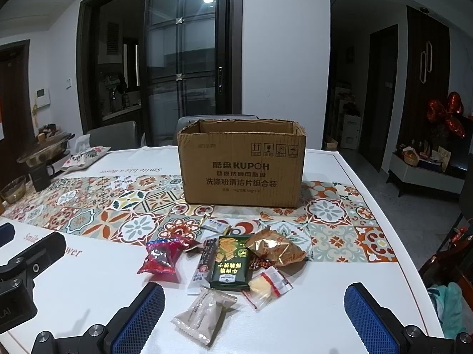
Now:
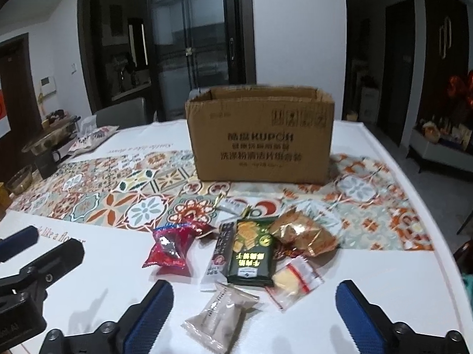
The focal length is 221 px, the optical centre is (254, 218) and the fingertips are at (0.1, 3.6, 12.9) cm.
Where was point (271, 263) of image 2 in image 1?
[247, 271]
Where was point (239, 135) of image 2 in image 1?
[223, 164]
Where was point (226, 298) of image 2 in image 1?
[210, 298]
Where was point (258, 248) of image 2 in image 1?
[236, 259]
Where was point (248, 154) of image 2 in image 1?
[230, 180]
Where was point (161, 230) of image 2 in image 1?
[153, 243]
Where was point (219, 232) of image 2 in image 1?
[204, 247]
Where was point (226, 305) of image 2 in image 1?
[209, 303]
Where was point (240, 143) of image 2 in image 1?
[223, 171]
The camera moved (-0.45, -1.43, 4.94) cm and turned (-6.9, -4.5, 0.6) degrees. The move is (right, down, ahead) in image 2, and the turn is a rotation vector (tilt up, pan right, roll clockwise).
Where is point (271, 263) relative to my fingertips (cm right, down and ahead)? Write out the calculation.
Same point in image 1: (247, 271)
Lens distortion: small
Without the rotation = (247, 271) rotated by (6.9, 4.5, -0.6) degrees = (265, 244)
Parallax in y = 244 − 263 = -19 px
Pixels from centre = 244 − 218 = 26 px
Depth = (focal length × move down − pixels from centre × move ahead) / parallax = (221 × (-1.43) − 26 × 4.94) / (-19) = (-316.03 − 128.44) / (-19) = -444.47 / (-19) = 23.4 cm
Right of the camera = (x − centre x) × depth / focal length = (271 − 254) × 23.4 / 221 = 1.8 cm
Down from the camera = (y − centre y) × depth / focal length = (263 − 218) × 23.4 / 221 = 4.8 cm
Offset = (right, down, depth) − fingertips = (1.8, 4.8, 23.4) − (0.1, 3.6, 12.9) = (1.7, 1.2, 10.5) cm
Between the fingers? no
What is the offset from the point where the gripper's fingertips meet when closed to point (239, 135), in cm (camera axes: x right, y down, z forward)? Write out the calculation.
Same point in image 1: (223, 164)
Lens distortion: small
Without the rotation = (223, 164) rotated by (6.9, 4.5, -0.6) degrees = (239, 136)
Parallax in y = 136 − 135 = 1 px, too small to triangulate
Depth by eye ≈ 32.9 cm
Right of the camera ≈ -2.4 cm
Down from the camera ≈ -13.1 cm
Offset = (right, down, depth) − fingertips = (-2.4, -13.1, 32.9) − (0.1, 3.6, 12.9) = (-2.5, -16.7, 20.0) cm
Between the fingers? no
